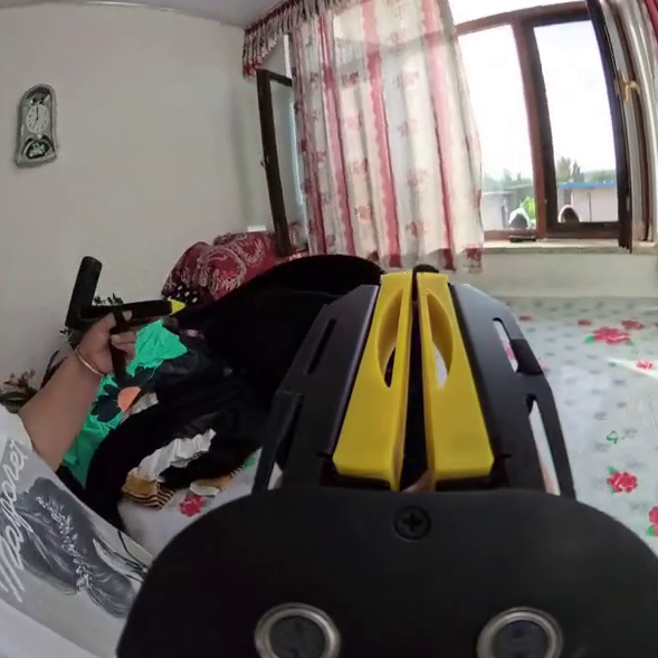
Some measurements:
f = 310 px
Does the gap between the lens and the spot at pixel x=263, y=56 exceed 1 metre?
yes
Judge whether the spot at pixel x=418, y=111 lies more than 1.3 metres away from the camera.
yes
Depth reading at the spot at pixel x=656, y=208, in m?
1.05 metres
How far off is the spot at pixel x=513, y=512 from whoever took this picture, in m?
0.04 metres
